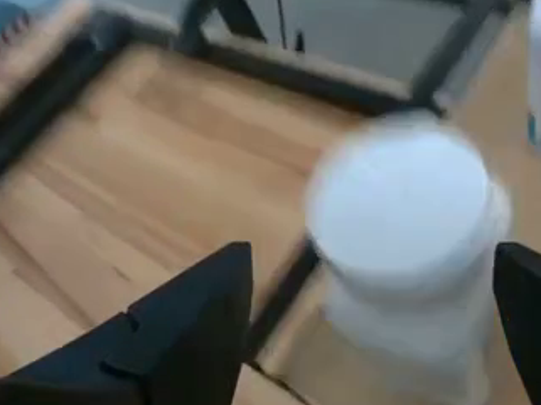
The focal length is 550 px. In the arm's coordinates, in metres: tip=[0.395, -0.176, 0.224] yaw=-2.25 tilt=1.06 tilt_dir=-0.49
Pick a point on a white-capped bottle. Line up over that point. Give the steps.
White-capped bottle: pixel (403, 259)
Spot straight below the gripper: (380, 263)
Offset right in the image ~ 0.004 m
Offset up in the image ~ 0.000 m
Image right, in the arm's axes = (cos(yaw), sin(yaw)) = (cos(-2.25), sin(-2.25)) = (-0.628, -0.778)
Image up, in the arm's axes = (-sin(yaw), cos(yaw)) = (0.778, -0.628)
Move = offset right * image right + offset up * image up = 0.004 * (-0.628, -0.778) + 0.000 * (0.778, -0.628) = (-0.003, -0.003) m
New position = tip + move = (0.395, -0.176) + (-0.003, -0.003) = (0.392, -0.179) m
Length of the move = sqrt((-0.003)**2 + (-0.003)**2) = 0.004 m
Lined up to begin with (within 0.02 m)? 0.004 < 0.02, so yes
